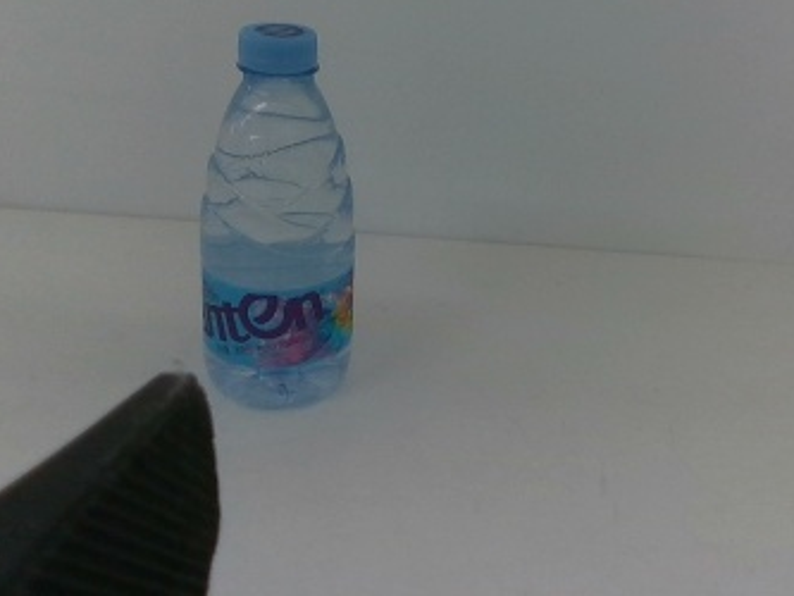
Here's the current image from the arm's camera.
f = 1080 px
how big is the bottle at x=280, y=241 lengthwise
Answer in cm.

Around 16.5 cm long.

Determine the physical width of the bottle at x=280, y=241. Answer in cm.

Approximately 6.3 cm.

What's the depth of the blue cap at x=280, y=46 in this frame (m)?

It's about 0.432 m away.

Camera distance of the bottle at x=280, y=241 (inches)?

Depth: 17.6 in.

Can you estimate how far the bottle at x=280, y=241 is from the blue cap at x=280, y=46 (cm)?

I get 8.1 cm.

